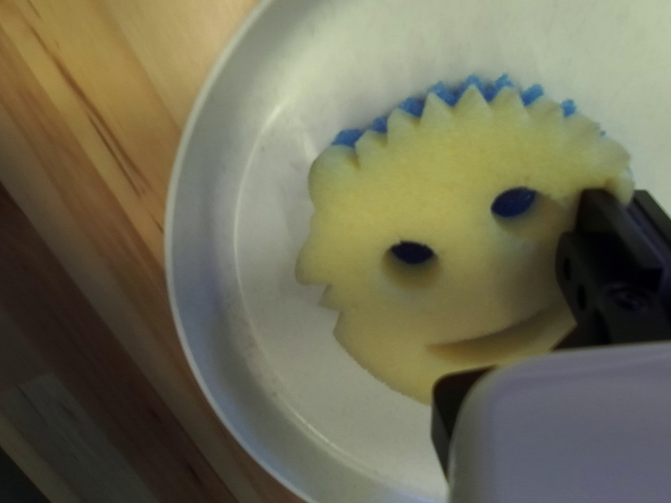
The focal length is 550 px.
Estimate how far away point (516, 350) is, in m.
0.17
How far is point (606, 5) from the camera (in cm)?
17.1
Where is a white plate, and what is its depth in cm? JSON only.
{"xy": [205, 214], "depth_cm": 19.1}
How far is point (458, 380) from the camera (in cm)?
10.4
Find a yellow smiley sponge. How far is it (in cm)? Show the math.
Pixel: (460, 276)
Opposite edges: (337, 310), (615, 141)
Size in pixels = √((615 - 337)² + (310 - 141)²) = 325 px
True size ≈ 9.3 cm
Distance = focal length · true size / size in pixels = 550 · 9.3 / 325 = 15.7 cm
